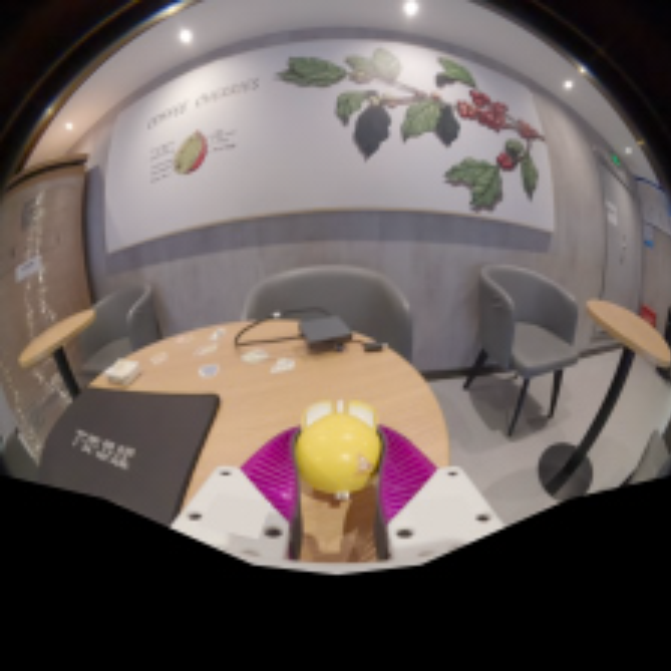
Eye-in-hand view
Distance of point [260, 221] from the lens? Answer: Somewhere near 124.1 centimeters.
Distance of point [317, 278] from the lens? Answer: Somewhere near 115.5 centimeters.
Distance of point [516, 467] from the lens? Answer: Somewhere near 95.0 centimeters.
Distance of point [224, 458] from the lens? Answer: Somewhere near 21.7 centimeters.
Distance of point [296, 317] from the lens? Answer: Somewhere near 112.3 centimeters.
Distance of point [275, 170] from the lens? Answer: Somewhere near 109.2 centimeters.
